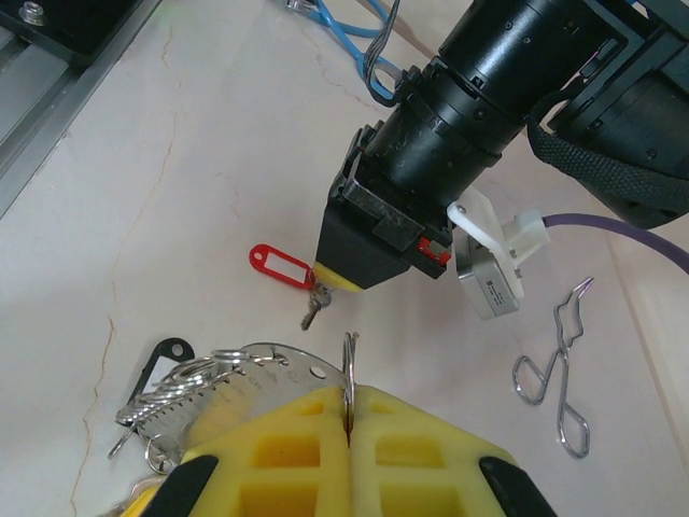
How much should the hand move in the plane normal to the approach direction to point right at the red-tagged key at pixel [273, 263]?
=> It's 0.049 m left and 0.059 m down.
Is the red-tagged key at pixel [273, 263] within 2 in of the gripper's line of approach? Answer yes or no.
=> No
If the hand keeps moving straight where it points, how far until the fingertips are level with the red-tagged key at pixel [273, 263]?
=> I'd say 0.185 m.
